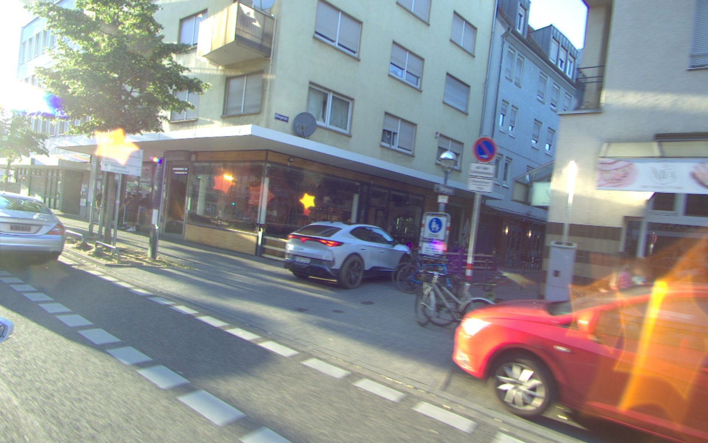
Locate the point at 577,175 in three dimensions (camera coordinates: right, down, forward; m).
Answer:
(4.53, -1.09, 7.43)

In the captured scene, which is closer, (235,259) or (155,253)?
(155,253)

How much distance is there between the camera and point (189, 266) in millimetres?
10049

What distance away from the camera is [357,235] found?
9513 mm

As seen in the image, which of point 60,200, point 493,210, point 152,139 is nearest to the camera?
point 152,139

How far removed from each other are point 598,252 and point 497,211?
13.5 m

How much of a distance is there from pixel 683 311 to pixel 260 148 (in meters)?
11.7

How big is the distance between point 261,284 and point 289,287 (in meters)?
0.66

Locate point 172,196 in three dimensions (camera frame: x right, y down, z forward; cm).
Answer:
(-852, -156, 1693)

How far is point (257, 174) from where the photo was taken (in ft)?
42.2

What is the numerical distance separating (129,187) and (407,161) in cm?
1441

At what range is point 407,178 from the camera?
1576cm

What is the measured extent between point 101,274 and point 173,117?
36.2 ft

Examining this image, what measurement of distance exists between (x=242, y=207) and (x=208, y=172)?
2954 millimetres

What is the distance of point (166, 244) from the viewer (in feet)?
45.6

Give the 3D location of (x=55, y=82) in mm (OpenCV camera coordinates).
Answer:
(-8028, -3814, 9716)

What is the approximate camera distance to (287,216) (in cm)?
1858

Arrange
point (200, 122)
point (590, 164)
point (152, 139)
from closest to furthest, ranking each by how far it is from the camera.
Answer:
point (590, 164)
point (152, 139)
point (200, 122)

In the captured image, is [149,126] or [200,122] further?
[200,122]

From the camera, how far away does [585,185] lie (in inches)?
290

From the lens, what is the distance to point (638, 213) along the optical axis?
6.85m

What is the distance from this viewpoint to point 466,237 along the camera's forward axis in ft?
59.9

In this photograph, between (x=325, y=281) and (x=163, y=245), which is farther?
(x=163, y=245)
